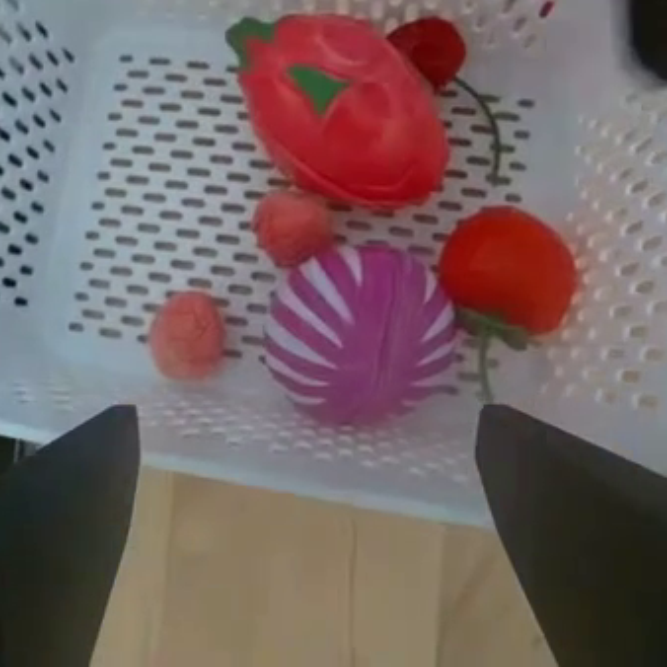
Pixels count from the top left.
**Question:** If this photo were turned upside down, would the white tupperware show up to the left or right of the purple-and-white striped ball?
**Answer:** left

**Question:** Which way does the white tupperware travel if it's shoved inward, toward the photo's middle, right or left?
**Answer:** left

